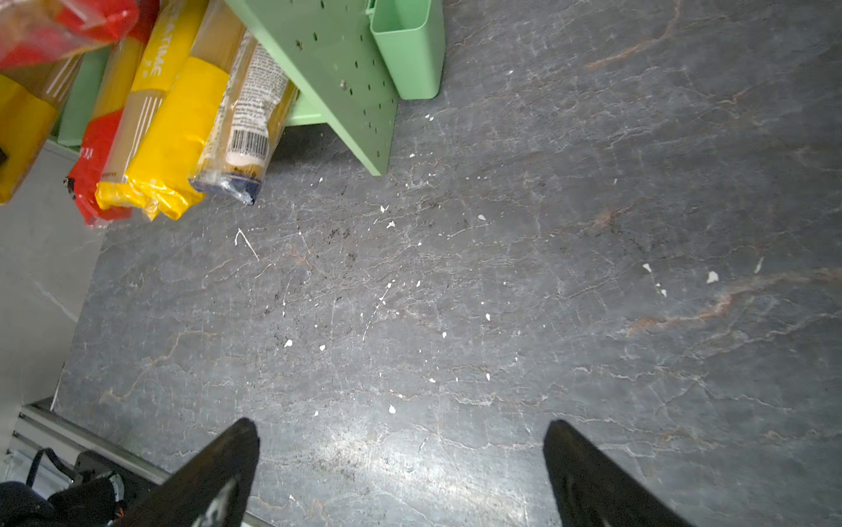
Input: How far ahead, along the approach direction, is the green side cup near (416, 39) from the gripper fingers (cm)?
Output: 30.0 cm
Input: How far to the side of the end effector does the green side cup near (416, 39) lie (cm)?
Output: Right: 0.8 cm
Input: In this camera frame, is the green side cup near (416, 39) above or below where the gripper is pointing, i.e. should it move up or down?
Output: Up
